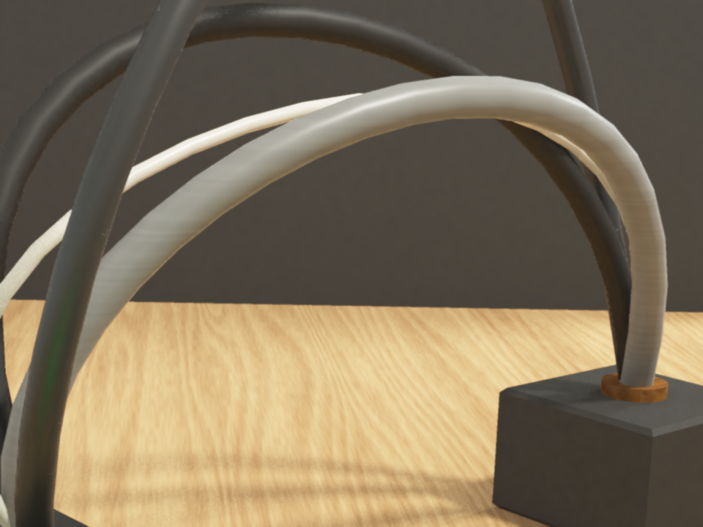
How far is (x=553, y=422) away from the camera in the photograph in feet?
1.87

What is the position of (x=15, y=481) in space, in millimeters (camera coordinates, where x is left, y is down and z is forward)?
(87, 56, 402)

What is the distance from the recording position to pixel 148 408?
0.71 meters

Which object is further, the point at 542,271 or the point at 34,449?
the point at 542,271

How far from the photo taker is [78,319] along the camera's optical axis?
0.37 metres

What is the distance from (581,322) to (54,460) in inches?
23.71

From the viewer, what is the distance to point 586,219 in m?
0.55

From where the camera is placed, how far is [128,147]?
361mm

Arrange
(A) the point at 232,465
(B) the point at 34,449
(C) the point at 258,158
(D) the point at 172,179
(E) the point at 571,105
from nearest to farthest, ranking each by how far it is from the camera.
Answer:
(B) the point at 34,449 → (C) the point at 258,158 → (E) the point at 571,105 → (A) the point at 232,465 → (D) the point at 172,179

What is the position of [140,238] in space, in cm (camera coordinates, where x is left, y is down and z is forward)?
(5.5, -0.6, 40.7)

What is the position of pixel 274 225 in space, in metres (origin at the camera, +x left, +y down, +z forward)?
(0.047, -0.023, 0.948)

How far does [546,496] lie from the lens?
1.892ft

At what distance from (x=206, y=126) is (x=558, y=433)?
0.42 m

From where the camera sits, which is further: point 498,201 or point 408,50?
point 498,201

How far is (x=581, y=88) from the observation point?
0.56 meters

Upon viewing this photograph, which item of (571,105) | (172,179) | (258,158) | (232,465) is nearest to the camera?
(258,158)

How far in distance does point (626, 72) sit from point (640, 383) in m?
0.42

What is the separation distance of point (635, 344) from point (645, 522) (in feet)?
0.22

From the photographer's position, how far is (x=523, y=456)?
0.58 metres

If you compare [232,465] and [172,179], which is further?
[172,179]

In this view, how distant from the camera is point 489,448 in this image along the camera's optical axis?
26.60 inches

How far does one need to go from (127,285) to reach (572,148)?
0.20 metres

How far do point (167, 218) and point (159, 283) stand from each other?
1.777ft
